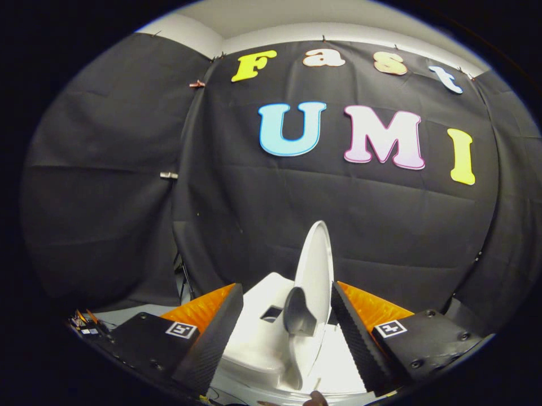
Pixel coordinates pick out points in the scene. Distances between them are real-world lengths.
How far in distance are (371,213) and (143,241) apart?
1241 mm

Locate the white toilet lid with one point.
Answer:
(317, 264)

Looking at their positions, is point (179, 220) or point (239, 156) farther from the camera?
point (179, 220)

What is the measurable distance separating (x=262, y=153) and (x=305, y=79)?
1.764 ft

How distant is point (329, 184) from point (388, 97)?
58.4 cm

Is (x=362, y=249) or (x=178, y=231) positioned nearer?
(x=362, y=249)

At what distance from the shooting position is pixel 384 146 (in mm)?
619

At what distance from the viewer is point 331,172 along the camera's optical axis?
0.719 m

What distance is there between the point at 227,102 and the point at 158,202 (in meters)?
0.802

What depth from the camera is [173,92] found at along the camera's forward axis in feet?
2.930

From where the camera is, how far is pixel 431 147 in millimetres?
529

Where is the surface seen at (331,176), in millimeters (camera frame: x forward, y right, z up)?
(719, 245, 125)

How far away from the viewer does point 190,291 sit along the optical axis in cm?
115.9

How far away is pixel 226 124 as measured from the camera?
3.089 ft

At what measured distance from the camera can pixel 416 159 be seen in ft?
1.852

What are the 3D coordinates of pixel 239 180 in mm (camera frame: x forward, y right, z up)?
(905, -157, 127)

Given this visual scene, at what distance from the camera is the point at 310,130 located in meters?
0.751

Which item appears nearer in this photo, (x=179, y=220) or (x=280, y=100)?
(x=280, y=100)
